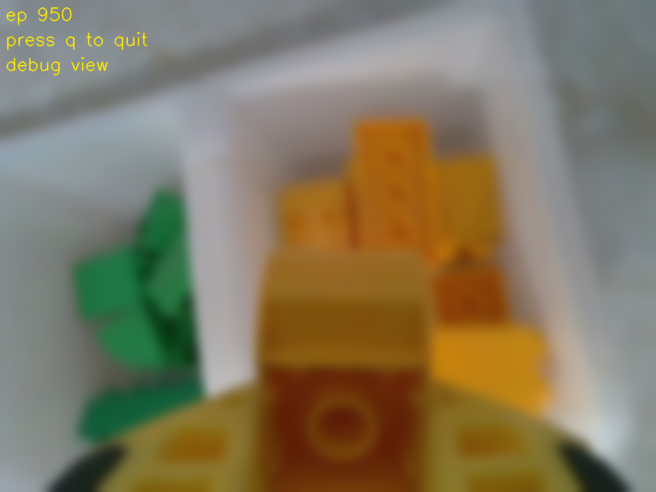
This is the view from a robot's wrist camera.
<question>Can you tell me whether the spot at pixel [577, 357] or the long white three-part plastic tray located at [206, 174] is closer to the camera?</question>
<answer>spot at pixel [577, 357]</answer>
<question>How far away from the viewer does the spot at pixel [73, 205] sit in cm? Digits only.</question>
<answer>21.6</answer>
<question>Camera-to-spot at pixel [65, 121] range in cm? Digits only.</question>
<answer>27.6</answer>
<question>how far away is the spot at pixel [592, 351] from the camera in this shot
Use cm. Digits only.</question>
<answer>11.6</answer>
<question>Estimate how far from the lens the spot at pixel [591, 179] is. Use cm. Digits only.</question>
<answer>19.1</answer>
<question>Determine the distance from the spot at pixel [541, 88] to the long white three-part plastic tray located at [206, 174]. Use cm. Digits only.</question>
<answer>11.9</answer>
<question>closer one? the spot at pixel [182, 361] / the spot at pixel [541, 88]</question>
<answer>spot at pixel [541, 88]</answer>
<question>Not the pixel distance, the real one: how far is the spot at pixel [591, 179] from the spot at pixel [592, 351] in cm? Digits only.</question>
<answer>11.0</answer>
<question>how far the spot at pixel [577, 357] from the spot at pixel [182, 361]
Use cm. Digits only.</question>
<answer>17.2</answer>
